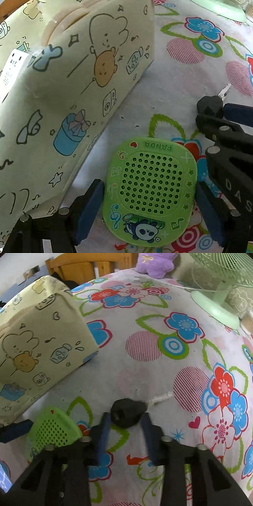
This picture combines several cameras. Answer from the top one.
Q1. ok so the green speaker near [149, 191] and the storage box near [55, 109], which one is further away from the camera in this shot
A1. The green speaker lies farther out.

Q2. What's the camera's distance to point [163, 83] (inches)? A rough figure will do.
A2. 6 in or so.

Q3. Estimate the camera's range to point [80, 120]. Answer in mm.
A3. I'd estimate 85 mm.

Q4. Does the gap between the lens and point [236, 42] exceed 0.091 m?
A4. Yes.

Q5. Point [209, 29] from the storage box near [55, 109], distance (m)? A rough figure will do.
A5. It comes to 0.28 m.

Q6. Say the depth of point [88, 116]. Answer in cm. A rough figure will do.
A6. That's 9 cm.

